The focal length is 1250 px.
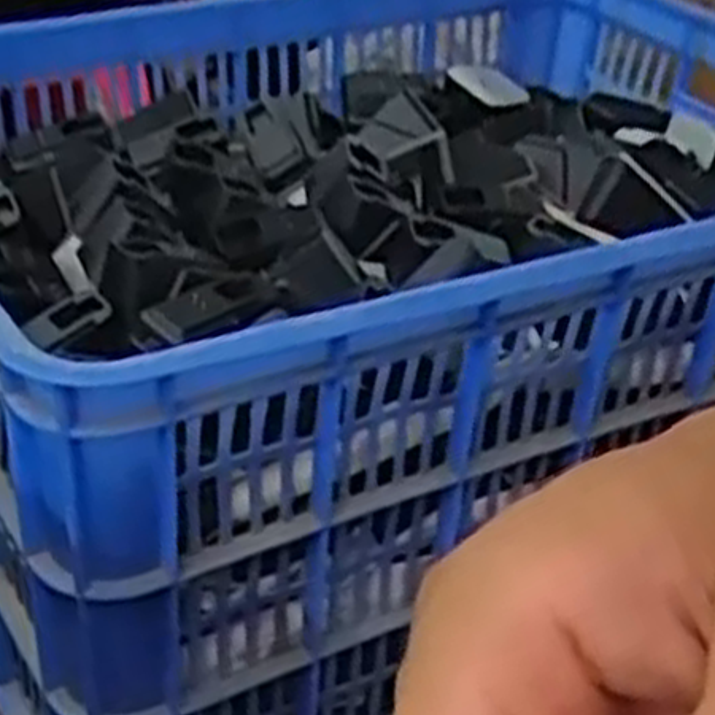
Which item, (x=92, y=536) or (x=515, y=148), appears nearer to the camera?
(x=92, y=536)

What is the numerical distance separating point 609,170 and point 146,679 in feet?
1.294

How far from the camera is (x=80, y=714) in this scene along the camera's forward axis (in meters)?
0.582

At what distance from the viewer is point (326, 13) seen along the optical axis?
0.890 m

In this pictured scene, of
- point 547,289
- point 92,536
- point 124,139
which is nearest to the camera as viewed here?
point 92,536

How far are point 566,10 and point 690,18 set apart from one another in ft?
0.394

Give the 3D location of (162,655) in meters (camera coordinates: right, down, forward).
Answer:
(-0.092, 0.141, 0.583)

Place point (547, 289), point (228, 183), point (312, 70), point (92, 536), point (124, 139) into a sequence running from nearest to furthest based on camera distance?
1. point (92, 536)
2. point (547, 289)
3. point (228, 183)
4. point (124, 139)
5. point (312, 70)

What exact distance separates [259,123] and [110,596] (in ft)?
1.165

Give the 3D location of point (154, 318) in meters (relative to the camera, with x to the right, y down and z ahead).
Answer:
(-0.094, -0.018, 0.587)

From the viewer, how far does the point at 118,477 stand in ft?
1.673

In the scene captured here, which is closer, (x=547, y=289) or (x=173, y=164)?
(x=547, y=289)

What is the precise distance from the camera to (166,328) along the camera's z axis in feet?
1.919

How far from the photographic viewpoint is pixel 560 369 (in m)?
0.635

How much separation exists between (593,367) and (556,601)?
0.488 m

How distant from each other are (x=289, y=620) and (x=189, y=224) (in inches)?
8.49

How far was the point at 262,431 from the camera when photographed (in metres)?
0.545

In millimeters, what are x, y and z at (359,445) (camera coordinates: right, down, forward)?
(1, 42, 588)

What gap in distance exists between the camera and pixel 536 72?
0.970m

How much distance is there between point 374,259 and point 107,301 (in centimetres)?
16.0

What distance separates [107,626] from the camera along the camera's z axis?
565mm

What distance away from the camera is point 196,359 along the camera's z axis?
487 mm
